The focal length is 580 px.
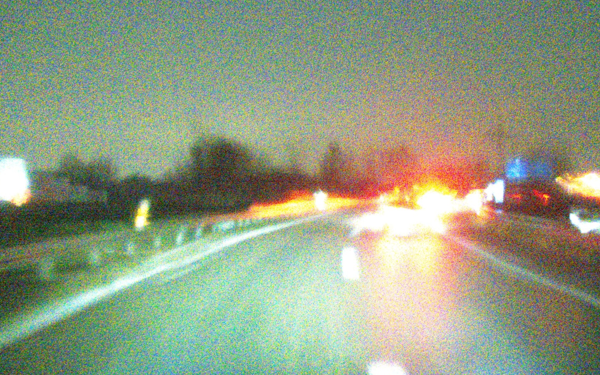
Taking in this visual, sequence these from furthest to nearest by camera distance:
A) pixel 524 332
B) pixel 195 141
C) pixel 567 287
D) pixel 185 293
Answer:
pixel 195 141
pixel 567 287
pixel 185 293
pixel 524 332

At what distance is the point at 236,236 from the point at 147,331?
46.2 feet

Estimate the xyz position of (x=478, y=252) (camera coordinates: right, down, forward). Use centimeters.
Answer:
(554, 192, 1788)

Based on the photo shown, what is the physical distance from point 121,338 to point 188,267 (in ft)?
20.1

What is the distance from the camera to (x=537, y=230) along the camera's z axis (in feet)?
72.1

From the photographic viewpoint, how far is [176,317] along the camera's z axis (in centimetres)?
735

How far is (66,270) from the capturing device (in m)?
11.8

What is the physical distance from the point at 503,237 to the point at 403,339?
68.5 ft

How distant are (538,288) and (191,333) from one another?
689 centimetres

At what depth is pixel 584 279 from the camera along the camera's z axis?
39.2ft

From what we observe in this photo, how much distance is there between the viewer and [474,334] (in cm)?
674

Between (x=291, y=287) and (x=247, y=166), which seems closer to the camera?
(x=291, y=287)

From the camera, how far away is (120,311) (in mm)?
7571

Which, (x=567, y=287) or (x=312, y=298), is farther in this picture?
(x=567, y=287)

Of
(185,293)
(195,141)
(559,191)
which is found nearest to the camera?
(185,293)

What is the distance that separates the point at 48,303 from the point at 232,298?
2.53 metres

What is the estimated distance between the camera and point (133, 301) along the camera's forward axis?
8342 mm

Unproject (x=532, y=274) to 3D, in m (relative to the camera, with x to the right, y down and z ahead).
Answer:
(5.07, 1.82, 12.48)

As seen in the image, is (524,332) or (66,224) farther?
(66,224)

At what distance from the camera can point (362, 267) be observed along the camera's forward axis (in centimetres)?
1299

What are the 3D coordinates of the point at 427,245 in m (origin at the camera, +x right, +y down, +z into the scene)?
(4.42, 1.92, 20.04)

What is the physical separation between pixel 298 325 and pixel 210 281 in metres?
3.73

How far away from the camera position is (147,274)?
10.8m
